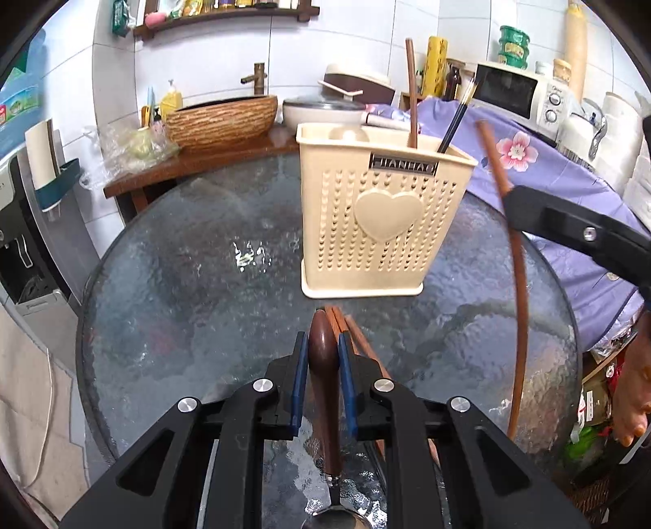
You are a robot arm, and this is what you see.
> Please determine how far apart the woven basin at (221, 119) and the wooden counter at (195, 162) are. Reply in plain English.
Approximately 140 mm.
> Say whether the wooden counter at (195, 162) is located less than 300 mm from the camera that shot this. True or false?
false
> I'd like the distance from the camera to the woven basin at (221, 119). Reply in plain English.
It's 550 mm away.
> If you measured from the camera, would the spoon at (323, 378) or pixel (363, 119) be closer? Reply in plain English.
The spoon at (323, 378) is closer to the camera.
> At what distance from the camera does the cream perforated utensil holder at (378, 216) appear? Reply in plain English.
Roughly 188 mm.
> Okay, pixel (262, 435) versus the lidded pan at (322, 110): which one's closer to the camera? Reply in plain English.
Pixel (262, 435), it seems.
